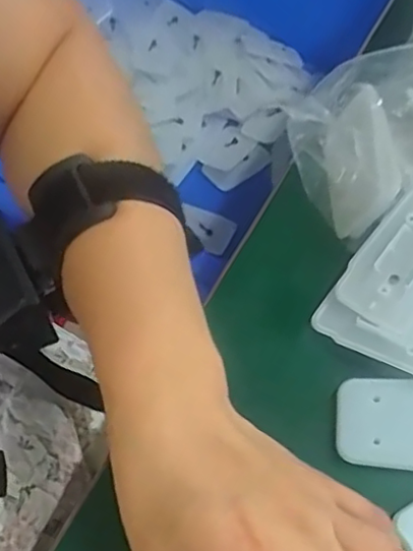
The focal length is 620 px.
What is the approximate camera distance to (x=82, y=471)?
373 millimetres

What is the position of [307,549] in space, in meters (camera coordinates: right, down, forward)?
(0.036, 0.096, 0.201)

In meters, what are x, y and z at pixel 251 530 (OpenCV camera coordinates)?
(0.016, 0.087, 0.199)

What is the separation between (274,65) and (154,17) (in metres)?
0.159

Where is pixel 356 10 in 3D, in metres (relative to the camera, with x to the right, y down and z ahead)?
(0.141, -0.236, 0.641)

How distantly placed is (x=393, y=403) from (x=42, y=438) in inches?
8.08

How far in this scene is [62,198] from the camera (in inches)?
11.03

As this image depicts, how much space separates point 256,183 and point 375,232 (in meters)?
0.371

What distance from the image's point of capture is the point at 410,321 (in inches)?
11.56

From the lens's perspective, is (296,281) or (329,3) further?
(329,3)

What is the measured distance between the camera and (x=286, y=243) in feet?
1.124

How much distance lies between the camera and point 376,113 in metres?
0.324

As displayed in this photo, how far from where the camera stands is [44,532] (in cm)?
33.0

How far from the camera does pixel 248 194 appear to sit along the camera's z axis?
67.1 cm

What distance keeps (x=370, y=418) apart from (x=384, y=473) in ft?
0.085

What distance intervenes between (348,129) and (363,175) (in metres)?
0.027

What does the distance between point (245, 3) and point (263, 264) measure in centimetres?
48.3

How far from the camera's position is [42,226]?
0.287 m

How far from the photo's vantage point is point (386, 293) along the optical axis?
300 mm
